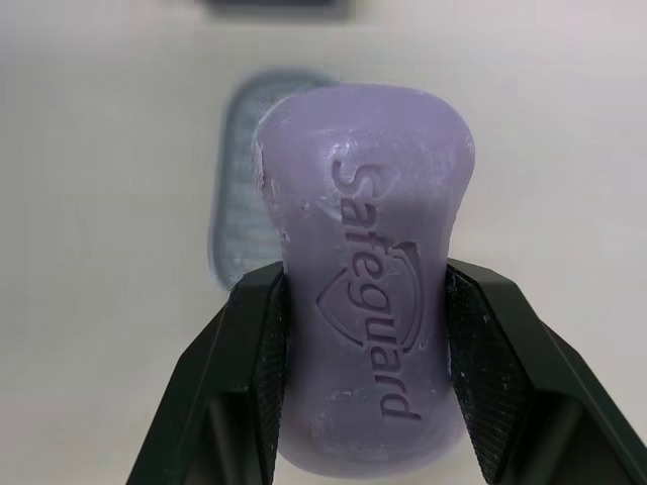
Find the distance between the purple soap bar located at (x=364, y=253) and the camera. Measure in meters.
0.079 meters.

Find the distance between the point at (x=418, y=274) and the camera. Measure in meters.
0.081 meters.

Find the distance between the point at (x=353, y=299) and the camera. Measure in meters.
0.080 meters.

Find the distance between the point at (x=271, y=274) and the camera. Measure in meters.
0.084 meters.

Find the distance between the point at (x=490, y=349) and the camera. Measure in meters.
0.066 meters.

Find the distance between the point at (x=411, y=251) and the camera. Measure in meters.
0.080 meters.

